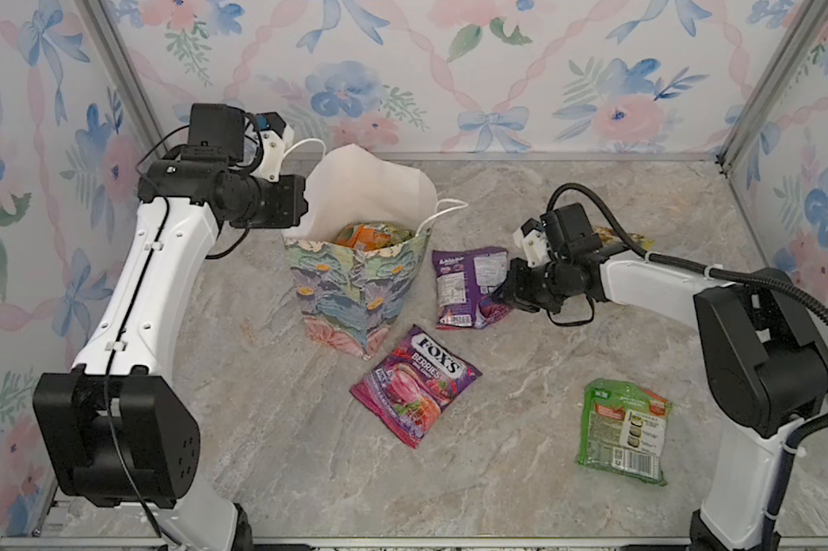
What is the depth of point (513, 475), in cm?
83.8
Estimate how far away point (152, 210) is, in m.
0.546
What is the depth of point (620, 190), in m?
1.181
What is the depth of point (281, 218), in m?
0.733
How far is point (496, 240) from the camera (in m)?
1.084
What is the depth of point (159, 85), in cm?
113.0
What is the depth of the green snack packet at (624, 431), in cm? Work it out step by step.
Physical span ≈ 12.6 cm
Endpoints: (580, 428), (668, 434)
Apparent span = √((668 − 580)² + (434 − 428)²) = 88 px
Focal length ≈ 590 px
Distance = focal length × physical span / apparent span = 590 × 12.6 / 88 = 84.5 cm
